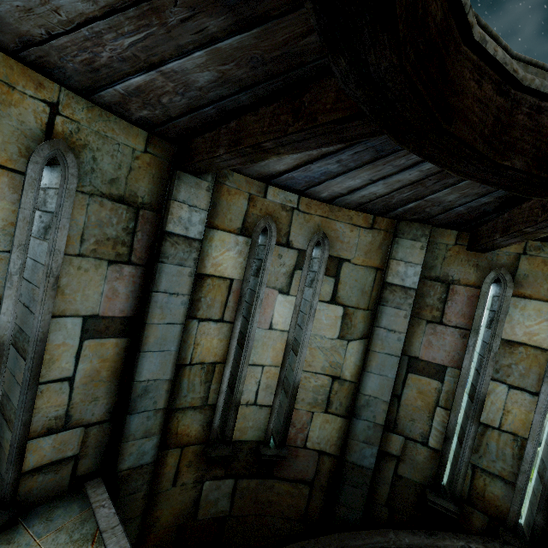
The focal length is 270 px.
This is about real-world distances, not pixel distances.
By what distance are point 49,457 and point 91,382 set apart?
82cm

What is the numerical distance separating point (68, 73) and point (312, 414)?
5.08 m

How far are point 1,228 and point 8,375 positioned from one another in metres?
1.58

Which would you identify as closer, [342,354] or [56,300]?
[56,300]

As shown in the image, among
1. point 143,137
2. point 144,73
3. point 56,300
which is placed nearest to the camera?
point 144,73

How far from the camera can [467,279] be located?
4184mm

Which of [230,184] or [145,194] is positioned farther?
[230,184]

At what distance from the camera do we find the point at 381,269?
4438mm

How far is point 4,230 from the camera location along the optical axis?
2.28 m

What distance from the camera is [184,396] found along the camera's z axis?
384 cm

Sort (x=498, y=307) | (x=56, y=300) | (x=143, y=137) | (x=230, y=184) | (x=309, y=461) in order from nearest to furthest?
(x=56, y=300) < (x=143, y=137) < (x=230, y=184) < (x=498, y=307) < (x=309, y=461)

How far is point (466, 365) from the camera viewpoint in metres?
4.11

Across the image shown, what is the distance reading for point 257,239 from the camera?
4020 mm

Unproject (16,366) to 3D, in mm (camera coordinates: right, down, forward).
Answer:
(-2537, 907, 2701)

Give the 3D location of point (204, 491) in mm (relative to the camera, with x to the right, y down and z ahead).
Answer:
(-1067, 3330, 4188)

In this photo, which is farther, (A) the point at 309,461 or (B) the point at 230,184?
(A) the point at 309,461

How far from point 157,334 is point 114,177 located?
1.83 m

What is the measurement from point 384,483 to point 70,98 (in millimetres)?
6437

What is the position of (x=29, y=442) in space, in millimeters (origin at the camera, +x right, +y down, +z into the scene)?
(-2433, 1674, 2727)

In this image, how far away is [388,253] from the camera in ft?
14.5

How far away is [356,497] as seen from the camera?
174 inches

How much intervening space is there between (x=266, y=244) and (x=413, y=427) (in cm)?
371

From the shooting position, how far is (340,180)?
3170 millimetres
